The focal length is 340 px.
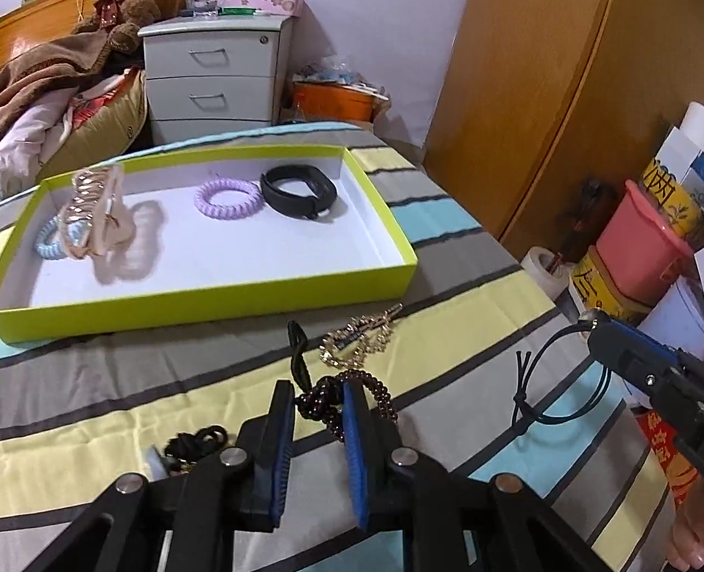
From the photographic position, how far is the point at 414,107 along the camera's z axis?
4.319 feet

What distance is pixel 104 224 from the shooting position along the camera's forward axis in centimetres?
17.2

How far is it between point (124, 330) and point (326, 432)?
12.9 cm

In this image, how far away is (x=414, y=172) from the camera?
0.354 meters

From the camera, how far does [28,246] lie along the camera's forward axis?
6.80 inches

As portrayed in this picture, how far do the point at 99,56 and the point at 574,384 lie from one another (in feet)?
4.131

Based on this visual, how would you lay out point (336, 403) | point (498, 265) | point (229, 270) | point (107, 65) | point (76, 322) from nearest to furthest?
point (336, 403) < point (76, 322) < point (229, 270) < point (498, 265) < point (107, 65)

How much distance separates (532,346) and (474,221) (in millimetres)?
138

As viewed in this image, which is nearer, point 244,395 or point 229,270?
point 244,395

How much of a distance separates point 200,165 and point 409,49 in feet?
4.130

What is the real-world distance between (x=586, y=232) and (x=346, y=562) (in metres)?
0.888

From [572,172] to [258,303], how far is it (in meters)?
0.759

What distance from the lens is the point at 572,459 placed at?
0.172m

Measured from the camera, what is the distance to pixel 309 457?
5.90 inches

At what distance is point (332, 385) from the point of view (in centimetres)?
12.7

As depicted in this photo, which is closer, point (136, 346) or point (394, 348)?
point (136, 346)

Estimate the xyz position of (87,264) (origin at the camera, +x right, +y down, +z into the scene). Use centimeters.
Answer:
(-18.3, -1.8, 18.8)

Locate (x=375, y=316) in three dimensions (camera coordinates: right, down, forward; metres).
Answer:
(0.015, 0.019, 0.212)

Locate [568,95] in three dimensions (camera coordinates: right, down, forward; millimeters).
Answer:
(444, -383, 510)

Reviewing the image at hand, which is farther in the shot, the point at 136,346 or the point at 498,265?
the point at 498,265

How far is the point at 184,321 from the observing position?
176mm

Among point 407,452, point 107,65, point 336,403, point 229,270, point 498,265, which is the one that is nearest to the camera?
point 407,452

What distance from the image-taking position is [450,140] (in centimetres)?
112.8
